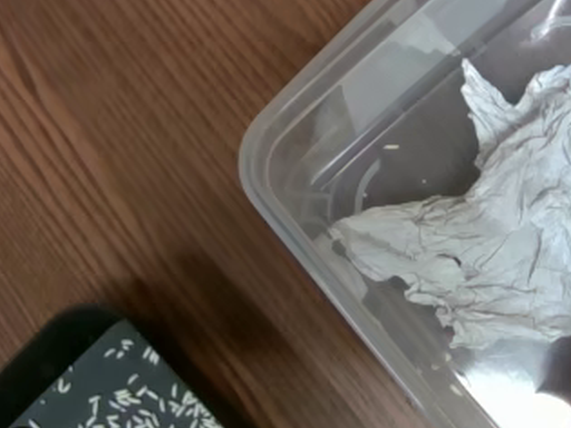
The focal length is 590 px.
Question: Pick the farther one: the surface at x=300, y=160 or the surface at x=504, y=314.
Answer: surface at x=300, y=160

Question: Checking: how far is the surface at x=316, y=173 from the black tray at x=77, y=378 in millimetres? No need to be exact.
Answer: 149

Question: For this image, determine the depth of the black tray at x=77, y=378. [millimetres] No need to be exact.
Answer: 281

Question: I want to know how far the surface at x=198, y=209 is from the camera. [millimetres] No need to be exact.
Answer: 290

